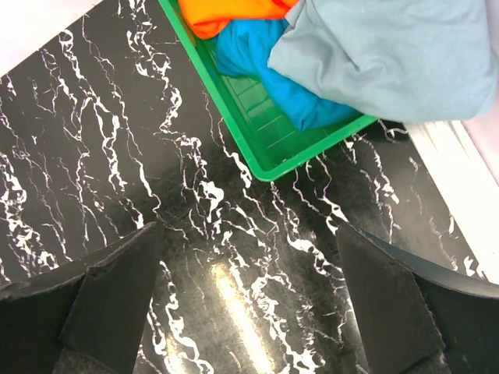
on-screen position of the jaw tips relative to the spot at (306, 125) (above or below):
below
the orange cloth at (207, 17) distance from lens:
14.5 inches
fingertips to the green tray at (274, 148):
10.5 inches
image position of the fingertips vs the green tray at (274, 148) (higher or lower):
lower
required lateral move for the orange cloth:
left
